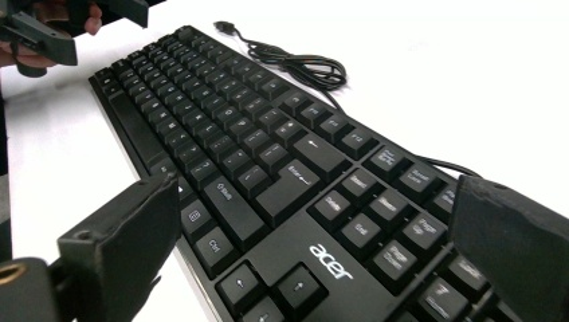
Query: I need to know which is nearer the camera, the spot at <219, 176> or the spot at <231, 248>.
Result: spot at <231, 248>
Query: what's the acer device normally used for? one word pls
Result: Typing
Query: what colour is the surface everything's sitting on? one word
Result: White
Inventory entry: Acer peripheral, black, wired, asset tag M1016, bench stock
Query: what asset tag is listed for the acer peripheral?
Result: Asset tag M1016
Query: Estimate how far from the lens the keyboard at <269, 161> is. Answer in m.
Result: 0.174
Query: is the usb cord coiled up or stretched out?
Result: Most of it is coiled up in a bundle.
Query: what depth is the spot at <152, 189> at
Answer in m.
Result: 0.073
Query: Can you tell me whether the white table at <456, 74> or the spot at <533, 156> is closer to the camera?
Result: spot at <533, 156>
